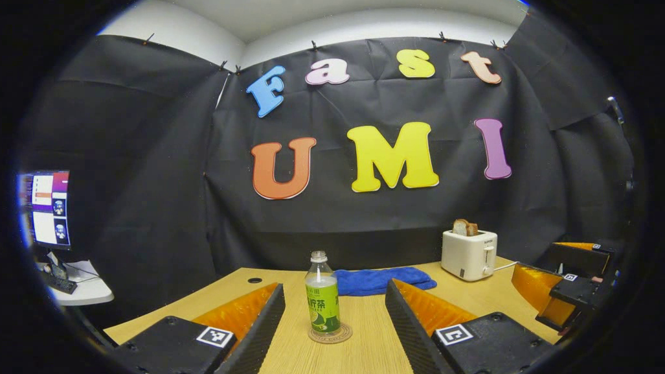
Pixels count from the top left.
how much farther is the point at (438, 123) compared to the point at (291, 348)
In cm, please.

50.8

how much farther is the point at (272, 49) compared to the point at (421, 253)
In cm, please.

39.6

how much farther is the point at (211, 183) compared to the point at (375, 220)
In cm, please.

13.6

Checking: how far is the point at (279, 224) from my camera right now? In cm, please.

78.1

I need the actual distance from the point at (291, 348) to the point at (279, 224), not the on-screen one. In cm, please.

57.0

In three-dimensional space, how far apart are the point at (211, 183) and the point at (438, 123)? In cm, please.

105.7

